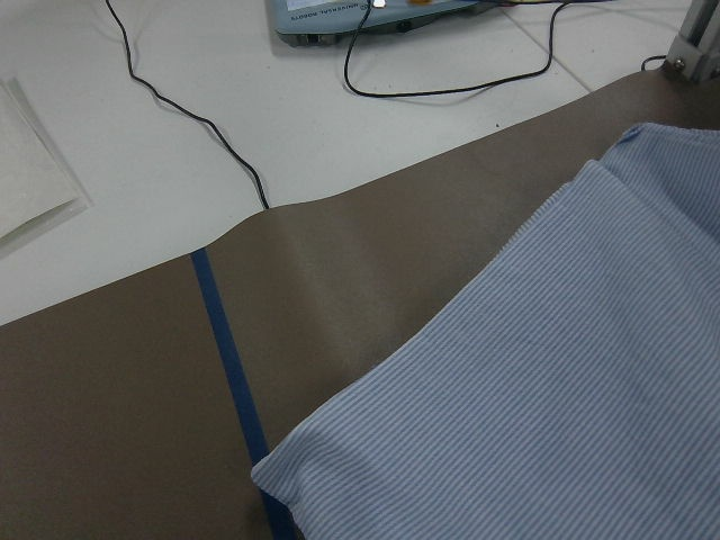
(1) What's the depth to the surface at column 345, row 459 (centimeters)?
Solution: Around 23.4 centimeters
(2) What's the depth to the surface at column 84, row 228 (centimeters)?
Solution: Around 50.7 centimeters
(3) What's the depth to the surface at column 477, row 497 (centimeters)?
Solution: Around 23.2 centimeters
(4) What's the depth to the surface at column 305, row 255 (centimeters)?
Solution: Around 33.1 centimeters
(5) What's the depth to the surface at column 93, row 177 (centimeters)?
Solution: Around 54.5 centimeters
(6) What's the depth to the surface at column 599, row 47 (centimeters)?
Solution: Around 57.3 centimeters
